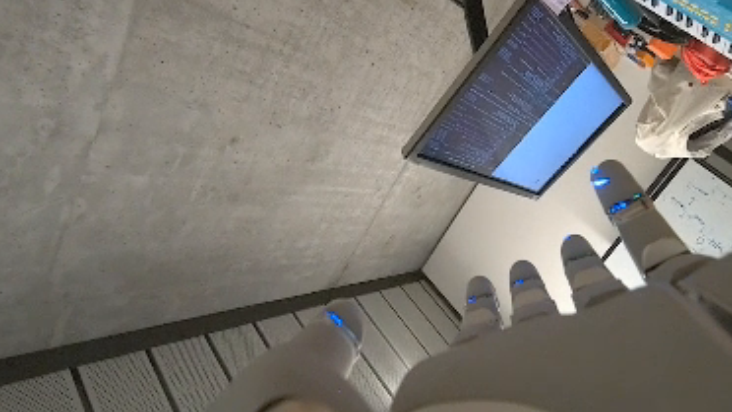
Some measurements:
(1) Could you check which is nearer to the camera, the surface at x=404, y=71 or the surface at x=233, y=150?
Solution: It looks like the surface at x=233, y=150 is nearer.
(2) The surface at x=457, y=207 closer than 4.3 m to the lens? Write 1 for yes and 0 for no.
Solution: 1
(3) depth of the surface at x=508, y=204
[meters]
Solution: It's 2.42 m away.
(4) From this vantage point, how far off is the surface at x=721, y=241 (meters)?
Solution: Close to 1.53 m.
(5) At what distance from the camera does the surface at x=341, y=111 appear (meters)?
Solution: I'd estimate 1.55 m.
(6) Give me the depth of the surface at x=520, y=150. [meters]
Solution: It's about 1.01 m away.
